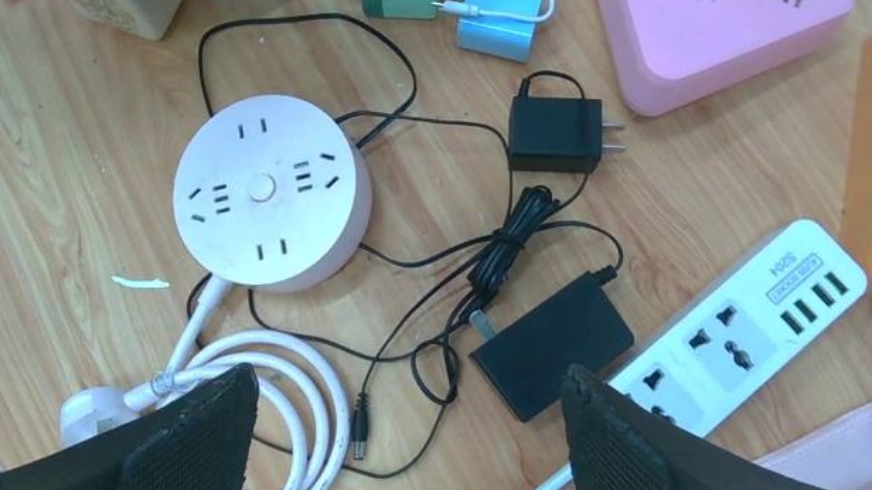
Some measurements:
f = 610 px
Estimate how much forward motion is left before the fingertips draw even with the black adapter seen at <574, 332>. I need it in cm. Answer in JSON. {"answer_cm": 10.1}
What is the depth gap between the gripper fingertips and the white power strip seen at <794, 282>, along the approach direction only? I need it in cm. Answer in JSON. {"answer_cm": 12.1}
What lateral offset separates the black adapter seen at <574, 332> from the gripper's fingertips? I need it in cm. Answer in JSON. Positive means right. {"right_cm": 7.5}
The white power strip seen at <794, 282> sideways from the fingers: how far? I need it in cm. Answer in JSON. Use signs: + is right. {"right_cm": 18.6}
